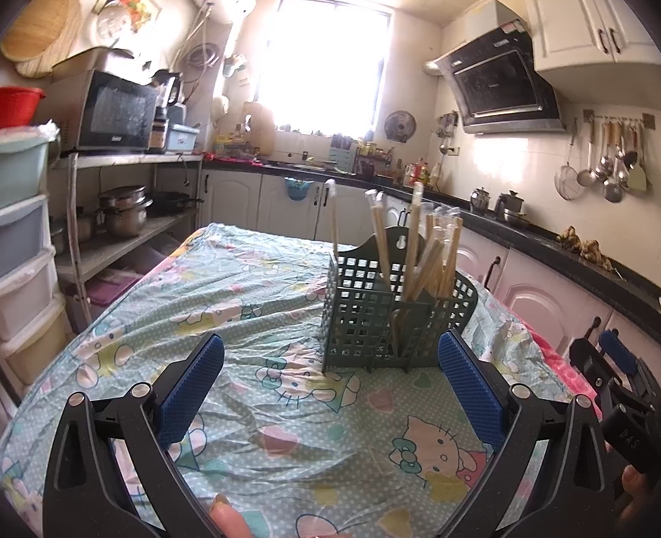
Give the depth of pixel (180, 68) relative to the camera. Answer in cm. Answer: ~126.1 cm
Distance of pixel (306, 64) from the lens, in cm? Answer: ~188.1 cm
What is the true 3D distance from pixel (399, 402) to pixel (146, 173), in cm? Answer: ~189.5 cm
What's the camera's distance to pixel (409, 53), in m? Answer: ~1.842 m
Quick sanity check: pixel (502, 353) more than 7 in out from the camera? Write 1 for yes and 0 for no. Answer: 1
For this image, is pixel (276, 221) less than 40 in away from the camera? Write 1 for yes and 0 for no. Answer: 0
